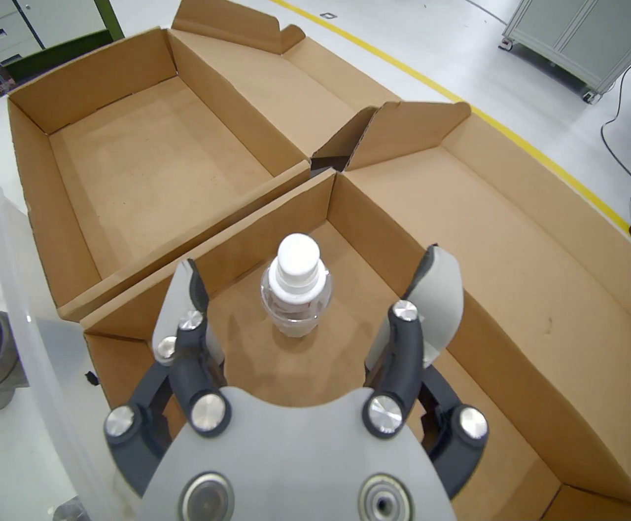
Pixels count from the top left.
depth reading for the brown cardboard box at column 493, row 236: 20.7 cm
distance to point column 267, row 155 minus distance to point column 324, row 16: -148.2 cm
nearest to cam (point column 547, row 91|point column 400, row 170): Point column 400, row 170
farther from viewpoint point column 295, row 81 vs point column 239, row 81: Point column 295, row 81
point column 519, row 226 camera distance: 24.0 cm
